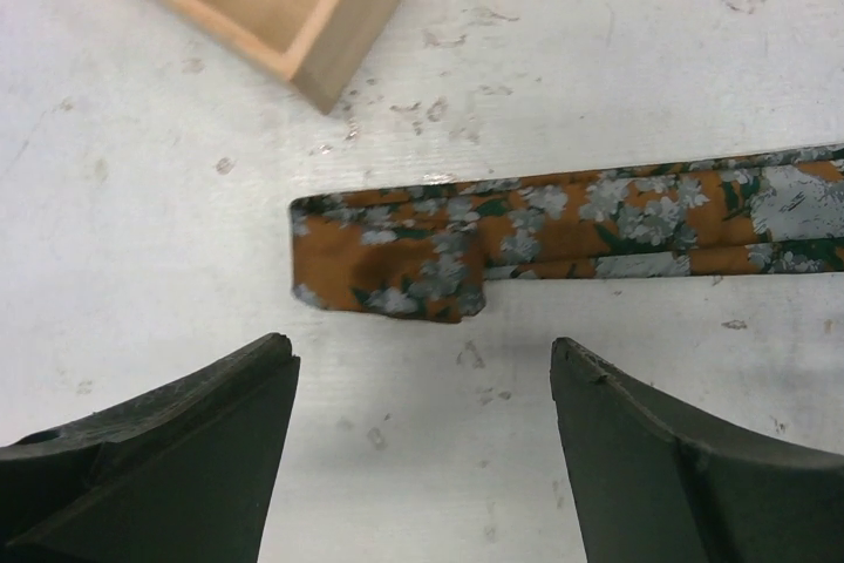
Along the gripper's pointing direction, the wooden box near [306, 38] lies ahead of the fingertips by 9.3 centimetres.
The lateral correction needed for the wooden box is to the left.
The lateral offset of the brown-rust speckled fabric necktie from the gripper fingertips is 16.0 centimetres to the right.
Looking down the gripper's axis, the fingertips are behind the brown-rust speckled fabric necktie by 7.9 centimetres.
